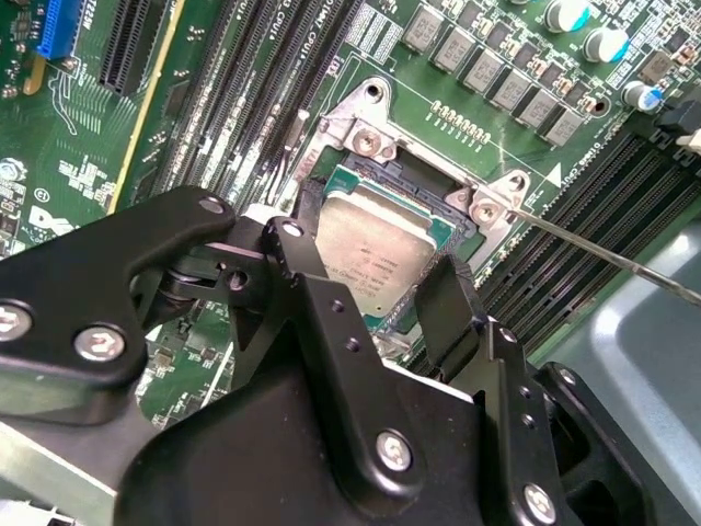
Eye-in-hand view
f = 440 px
- The surface at [390, 478] or the surface at [686, 204]: which one is nearer the camera? Reply in plain English.
- Should be the surface at [390, 478].
- How far back from the lens is the thin metal lever rod @ [616, 261]? No need to be exact. Reply in plain English.
- It's about 104mm away.
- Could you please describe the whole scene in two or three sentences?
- A black robotic gripper is positioned over a green circuit board, with its fingers around a square chip that has a metallic top. Near the chip are a metal bracket, a thin metal rod and rows of long, dark slots. Small electronic components, including some cylindrical ones with blue markings, are spread across the board.
- How distant is the surface at [387, 311] from the surface at [483, 229]? No need to be exact. Reply in plain English.
- About 46mm, straight-line.
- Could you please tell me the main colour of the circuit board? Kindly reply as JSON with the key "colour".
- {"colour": "green"}
- Can you tell how far the surface at [642, 392] is from the camera? No need to be exact. Reply in plain English.
- Somewhere near 144mm.
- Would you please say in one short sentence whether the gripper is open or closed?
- The gripper is open.
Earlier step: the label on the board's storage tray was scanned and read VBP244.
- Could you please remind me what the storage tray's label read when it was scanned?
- It read VBP244.
